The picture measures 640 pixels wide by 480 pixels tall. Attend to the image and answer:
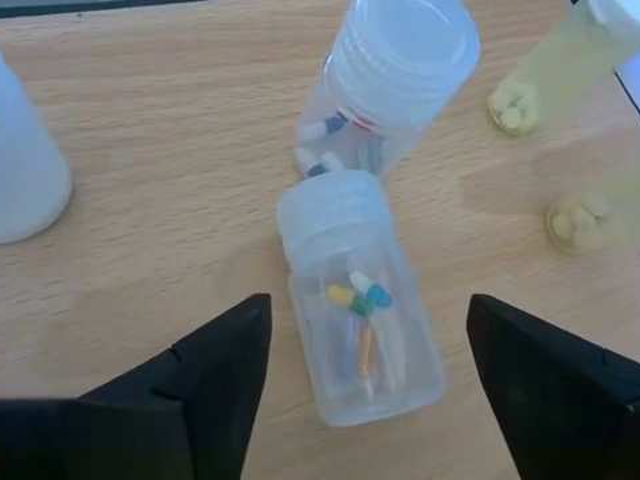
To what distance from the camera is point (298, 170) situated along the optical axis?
0.481 feet

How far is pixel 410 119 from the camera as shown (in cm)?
10.7

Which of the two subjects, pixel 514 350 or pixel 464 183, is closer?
pixel 514 350

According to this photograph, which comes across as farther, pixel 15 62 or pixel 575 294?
pixel 575 294

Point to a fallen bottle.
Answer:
(358, 318)

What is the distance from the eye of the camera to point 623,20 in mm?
125

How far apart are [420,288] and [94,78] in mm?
126

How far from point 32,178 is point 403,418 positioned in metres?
0.12

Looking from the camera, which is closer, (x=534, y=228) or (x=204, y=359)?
(x=204, y=359)

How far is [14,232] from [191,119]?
0.06 metres

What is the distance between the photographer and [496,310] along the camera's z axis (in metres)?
0.09

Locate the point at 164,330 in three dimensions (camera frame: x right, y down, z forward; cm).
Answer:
(-4.3, 2.5, 12.1)

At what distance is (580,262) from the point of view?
165mm

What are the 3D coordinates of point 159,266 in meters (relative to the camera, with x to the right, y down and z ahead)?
(-0.047, 0.008, 0.126)

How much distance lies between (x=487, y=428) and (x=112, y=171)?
0.14 meters

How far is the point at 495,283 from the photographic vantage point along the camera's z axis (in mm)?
152

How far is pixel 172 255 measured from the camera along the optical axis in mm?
128

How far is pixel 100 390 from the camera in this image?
6.3cm
